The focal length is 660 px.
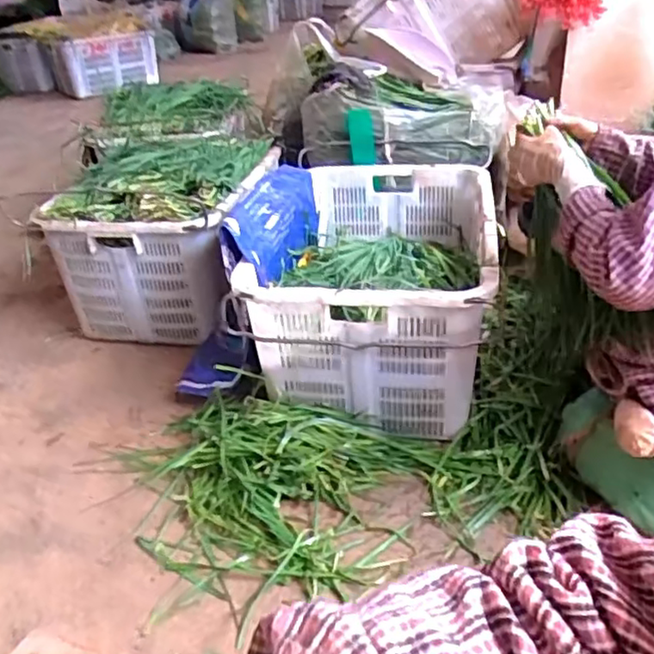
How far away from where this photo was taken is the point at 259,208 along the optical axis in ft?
4.140

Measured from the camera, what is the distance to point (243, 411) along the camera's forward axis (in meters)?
1.174

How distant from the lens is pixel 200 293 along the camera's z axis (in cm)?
138.9

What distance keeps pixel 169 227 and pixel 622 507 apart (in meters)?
0.930

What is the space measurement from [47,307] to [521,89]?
4.438 ft

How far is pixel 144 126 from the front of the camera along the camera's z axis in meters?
1.694

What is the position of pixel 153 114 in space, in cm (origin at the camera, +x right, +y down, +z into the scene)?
(-45.4, -55.7, 171.7)

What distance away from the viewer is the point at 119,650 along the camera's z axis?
0.881 metres

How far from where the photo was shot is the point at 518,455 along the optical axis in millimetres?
1141

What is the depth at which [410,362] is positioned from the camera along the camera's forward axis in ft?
3.640

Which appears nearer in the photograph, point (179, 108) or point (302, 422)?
point (302, 422)

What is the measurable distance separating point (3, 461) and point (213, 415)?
38.6 cm

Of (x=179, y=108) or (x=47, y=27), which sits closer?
(x=179, y=108)

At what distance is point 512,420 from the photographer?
1.187 metres

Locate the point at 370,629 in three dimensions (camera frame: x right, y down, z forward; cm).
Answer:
(1.8, 12.6, 27.3)

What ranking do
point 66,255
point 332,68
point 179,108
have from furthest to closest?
point 179,108
point 332,68
point 66,255

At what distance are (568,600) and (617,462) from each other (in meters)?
0.779

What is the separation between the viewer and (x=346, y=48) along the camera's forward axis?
1.686 metres

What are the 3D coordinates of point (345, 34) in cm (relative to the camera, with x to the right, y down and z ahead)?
(4.7, -73.9, 165.9)

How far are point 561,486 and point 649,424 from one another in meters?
0.223

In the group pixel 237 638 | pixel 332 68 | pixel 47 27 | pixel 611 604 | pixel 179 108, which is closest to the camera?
pixel 611 604

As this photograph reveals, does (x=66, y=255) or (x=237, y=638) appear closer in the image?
(x=237, y=638)

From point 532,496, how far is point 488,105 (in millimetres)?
914
